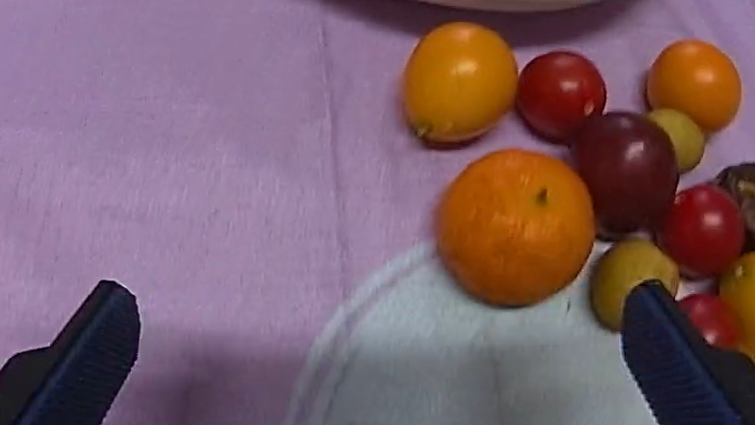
Question: Do you know how wide the orange @ (517, 227) is?
[a] 4 centimetres
[b] 17 centimetres
[c] 11 centimetres
[d] 7 centimetres
Answer: [a] 4 centimetres

Question: Looking at this photo, what's the depth of the yellow fruit @ (628, 263)?
[a] 27 centimetres
[b] 16 centimetres
Answer: [b] 16 centimetres

Question: Compute the depth of the orange @ (517, 227) in camera coordinates.
[a] 15 centimetres
[b] 8 centimetres
Answer: [a] 15 centimetres

